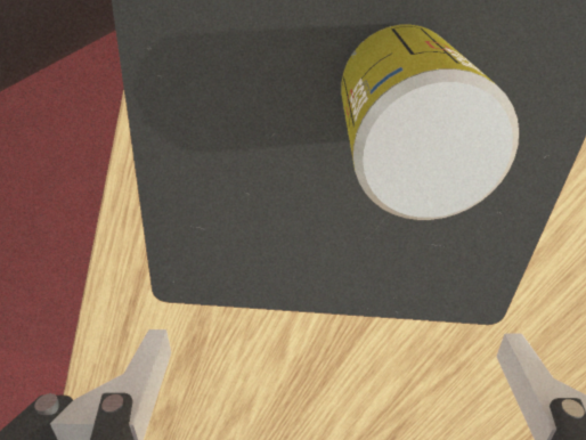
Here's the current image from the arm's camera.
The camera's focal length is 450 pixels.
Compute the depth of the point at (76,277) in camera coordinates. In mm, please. ~1498 millimeters.
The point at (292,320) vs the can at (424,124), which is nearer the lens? The can at (424,124).
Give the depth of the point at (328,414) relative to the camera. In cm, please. ~49.1 centimeters.
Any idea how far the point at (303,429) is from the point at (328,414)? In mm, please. ~39 millimeters.
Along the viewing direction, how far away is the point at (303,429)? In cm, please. ~50.7 centimeters.
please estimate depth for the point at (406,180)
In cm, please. ~20.9 centimeters.
